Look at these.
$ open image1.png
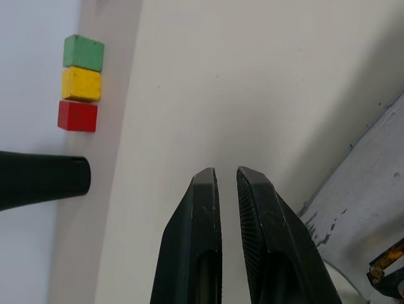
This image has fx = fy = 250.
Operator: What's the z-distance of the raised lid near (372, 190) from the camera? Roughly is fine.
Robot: approx. 12 centimeters
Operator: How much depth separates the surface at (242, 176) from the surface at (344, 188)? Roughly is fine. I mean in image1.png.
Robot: approx. 3 centimeters
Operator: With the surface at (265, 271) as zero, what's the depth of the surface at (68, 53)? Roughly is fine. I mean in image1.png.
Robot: approx. 28 centimeters
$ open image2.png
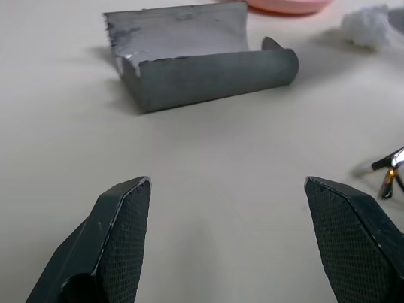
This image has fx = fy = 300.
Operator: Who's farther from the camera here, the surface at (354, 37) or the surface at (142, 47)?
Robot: the surface at (354, 37)
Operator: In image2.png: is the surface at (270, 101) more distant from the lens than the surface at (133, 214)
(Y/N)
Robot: Y
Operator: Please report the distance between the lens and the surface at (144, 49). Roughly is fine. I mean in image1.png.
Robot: approx. 29 centimeters
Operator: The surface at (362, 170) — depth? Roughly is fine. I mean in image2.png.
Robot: approx. 22 centimeters
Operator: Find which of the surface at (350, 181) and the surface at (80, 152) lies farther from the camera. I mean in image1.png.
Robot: the surface at (80, 152)
